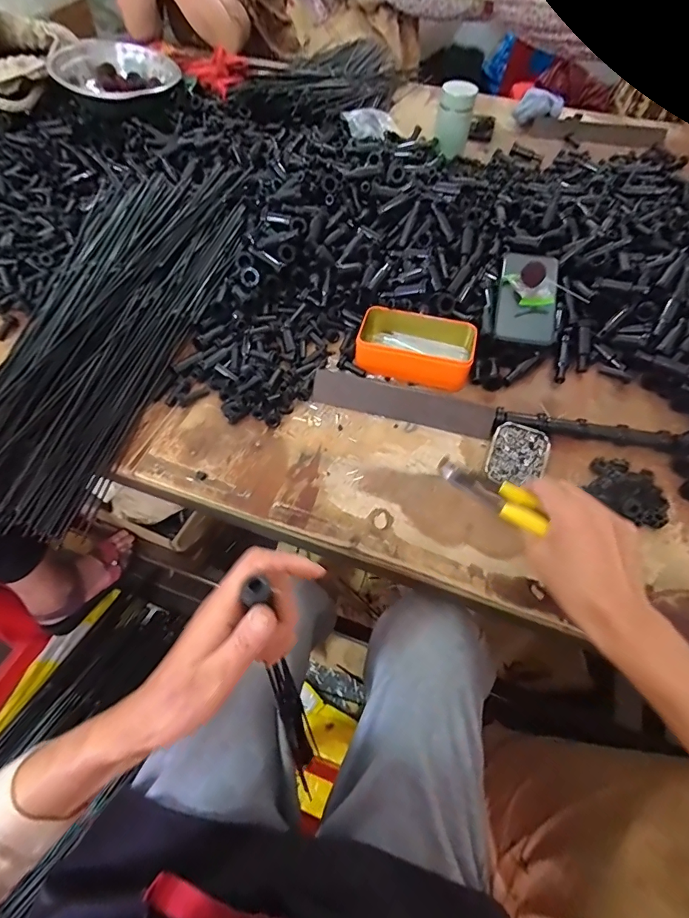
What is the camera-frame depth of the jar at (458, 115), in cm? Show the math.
Edges: (463, 80), (446, 158)
Actual size parallel to the image plane ≈ 15.0 cm
Size in the image = √((463 − 446)² + (158 − 80)²) = 80 px
Focal length ≈ 420 px
Distance = focal length × actual size ÷ size in the image = 420 × 15.0 ÷ 80 = 78.8 cm
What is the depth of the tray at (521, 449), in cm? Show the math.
Edges: (527, 425), (511, 483)
Actual size parallel to the image plane ≈ 6.7 cm
Size in the image = √((527 − 511)² + (483 − 425)²) = 60 px
Distance = focal length × actual size ÷ size in the image = 420 × 6.7 ÷ 60 = 46.9 cm
